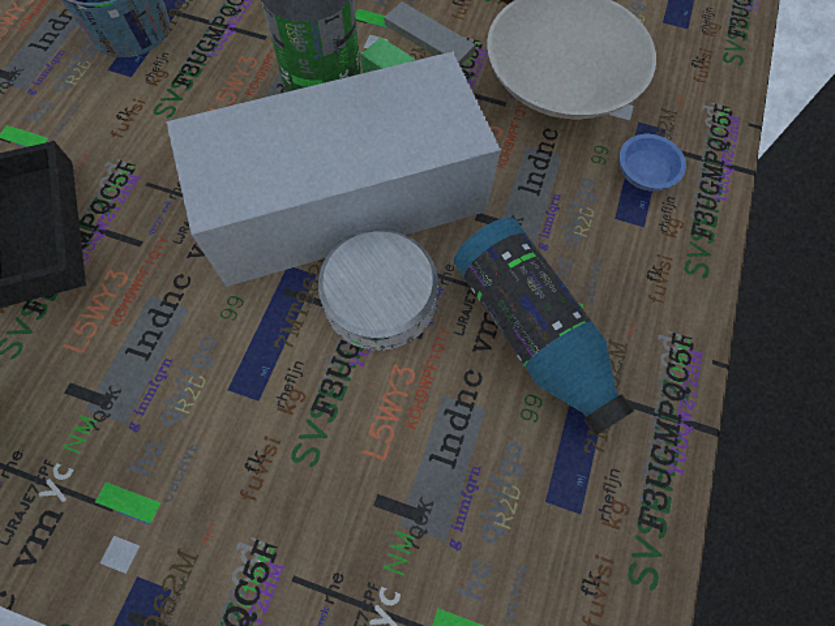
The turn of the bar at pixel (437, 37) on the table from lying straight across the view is 38°.
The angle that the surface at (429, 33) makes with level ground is 0°.
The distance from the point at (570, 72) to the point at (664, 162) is 0.118 m.
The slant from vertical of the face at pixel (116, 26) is 3°.
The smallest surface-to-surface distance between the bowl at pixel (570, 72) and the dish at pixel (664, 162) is 0.027 m.
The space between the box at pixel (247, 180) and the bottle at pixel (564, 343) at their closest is 0.035 m.
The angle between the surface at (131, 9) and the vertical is 1°.
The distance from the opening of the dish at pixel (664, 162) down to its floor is 0.010 m.
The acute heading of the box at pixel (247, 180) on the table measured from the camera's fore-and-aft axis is 69°.
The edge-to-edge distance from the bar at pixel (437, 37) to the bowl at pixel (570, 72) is 0.032 m.
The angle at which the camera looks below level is 67°.
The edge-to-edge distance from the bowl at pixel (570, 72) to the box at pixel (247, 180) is 0.040 m.
